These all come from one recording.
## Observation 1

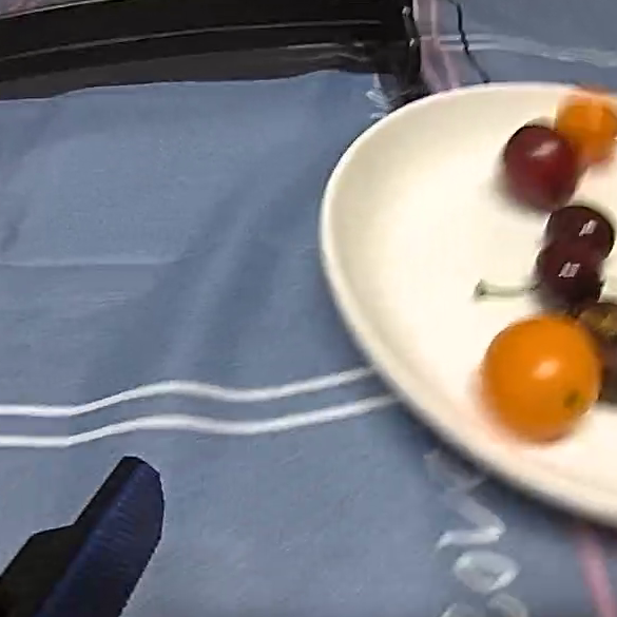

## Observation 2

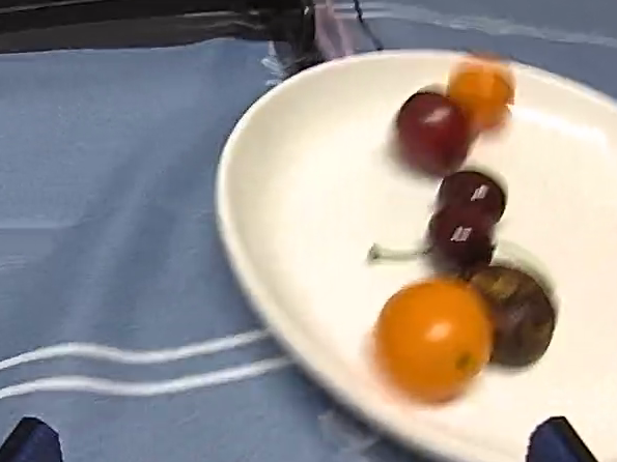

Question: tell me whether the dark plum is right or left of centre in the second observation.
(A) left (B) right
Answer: (B) right

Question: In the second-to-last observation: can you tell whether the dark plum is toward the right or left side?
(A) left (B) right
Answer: (B) right

